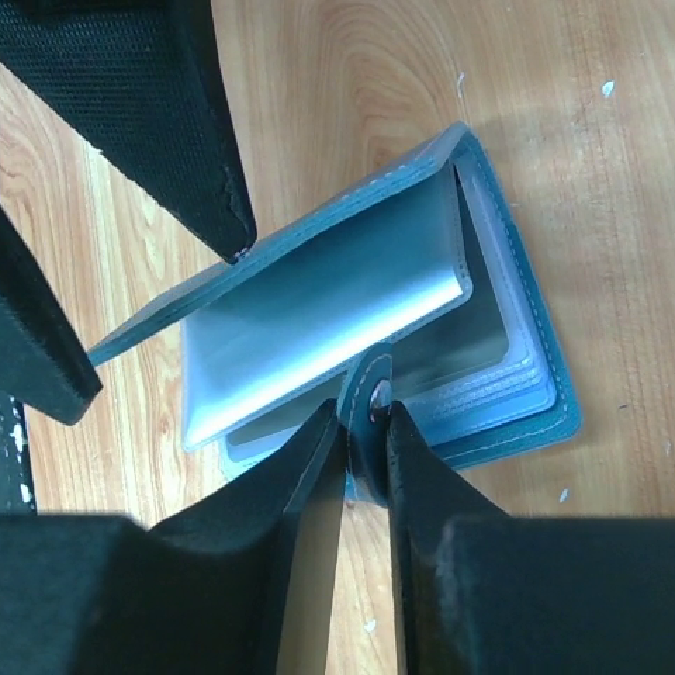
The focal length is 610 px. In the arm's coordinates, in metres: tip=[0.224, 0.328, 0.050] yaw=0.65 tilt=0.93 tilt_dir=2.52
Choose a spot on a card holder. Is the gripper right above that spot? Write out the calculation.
Card holder: pixel (398, 267)
Going straight down, the gripper lands at: (407, 401)
Gap right in the picture ≈ 0.014 m
Gap up in the picture ≈ 0.035 m
Picture right, in the arm's axes = (cos(yaw), sin(yaw)) = (cos(0.65), sin(0.65)) = (0.796, 0.605)
Picture up, in the arm's axes = (-sin(yaw), cos(yaw)) = (-0.605, 0.796)
Move = gap right · picture right + gap up · picture up = 0.014 · (0.796, 0.605) + 0.035 · (-0.605, 0.796) = (-0.010, 0.036) m
Goal = tip + move = (0.224, 0.328) + (-0.010, 0.036) = (0.214, 0.364) m
Distance to move = √((-0.010)² + 0.036²) = 0.037 m
Lined up (within 0.02 m)? 0.037 ≥ 0.02, so no
